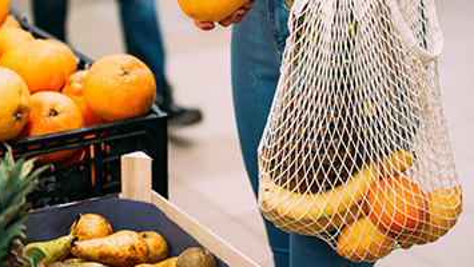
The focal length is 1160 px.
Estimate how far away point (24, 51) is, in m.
1.526
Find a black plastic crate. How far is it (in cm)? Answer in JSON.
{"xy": [95, 158], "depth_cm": 144.7}
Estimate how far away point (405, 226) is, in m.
1.325
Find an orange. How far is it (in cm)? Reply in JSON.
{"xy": [38, 64], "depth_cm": 150.6}
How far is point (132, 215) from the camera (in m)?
1.443
